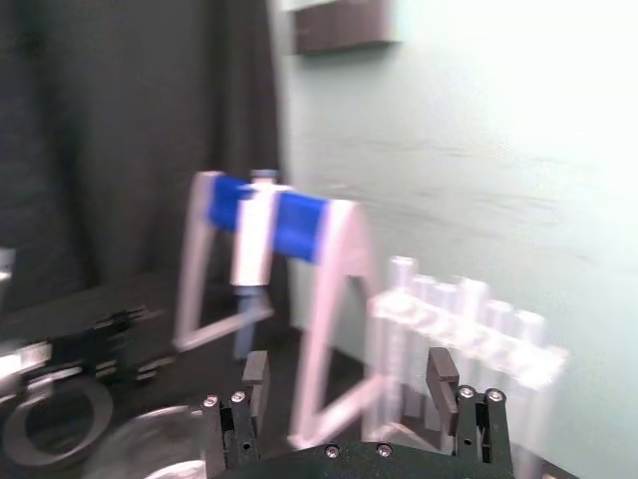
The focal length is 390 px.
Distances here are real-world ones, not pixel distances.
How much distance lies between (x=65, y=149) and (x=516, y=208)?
0.826 meters

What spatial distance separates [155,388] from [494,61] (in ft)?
2.313

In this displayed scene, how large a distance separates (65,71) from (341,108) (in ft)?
1.733

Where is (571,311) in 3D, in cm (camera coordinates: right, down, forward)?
(41.1, 11.6, 63.2)

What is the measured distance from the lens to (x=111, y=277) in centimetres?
85.9

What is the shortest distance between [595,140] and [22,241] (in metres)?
0.966

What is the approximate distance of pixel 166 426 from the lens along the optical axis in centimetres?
33.8

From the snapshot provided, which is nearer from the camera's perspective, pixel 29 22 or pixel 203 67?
pixel 29 22

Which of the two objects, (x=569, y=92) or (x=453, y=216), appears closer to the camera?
(x=569, y=92)

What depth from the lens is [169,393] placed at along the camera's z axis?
1.739 feet

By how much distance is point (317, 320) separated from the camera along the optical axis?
1.327 ft

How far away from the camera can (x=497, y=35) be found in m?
0.603

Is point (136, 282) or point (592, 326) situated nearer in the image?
point (592, 326)

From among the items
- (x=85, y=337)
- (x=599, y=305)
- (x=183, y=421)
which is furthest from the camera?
(x=599, y=305)

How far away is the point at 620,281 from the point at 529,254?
0.417 feet

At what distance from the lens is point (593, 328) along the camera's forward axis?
616 mm

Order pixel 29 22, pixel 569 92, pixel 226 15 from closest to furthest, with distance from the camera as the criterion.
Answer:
pixel 569 92 → pixel 29 22 → pixel 226 15

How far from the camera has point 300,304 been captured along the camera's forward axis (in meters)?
1.133

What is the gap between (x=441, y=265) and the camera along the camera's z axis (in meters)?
0.774

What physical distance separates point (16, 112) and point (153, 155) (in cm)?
24.0

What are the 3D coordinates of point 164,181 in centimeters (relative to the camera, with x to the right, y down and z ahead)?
(-33.9, -13.1, 86.6)

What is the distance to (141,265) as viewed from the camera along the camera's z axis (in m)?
0.896

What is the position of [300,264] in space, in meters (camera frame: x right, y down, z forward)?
(-0.048, 0.066, 1.058)
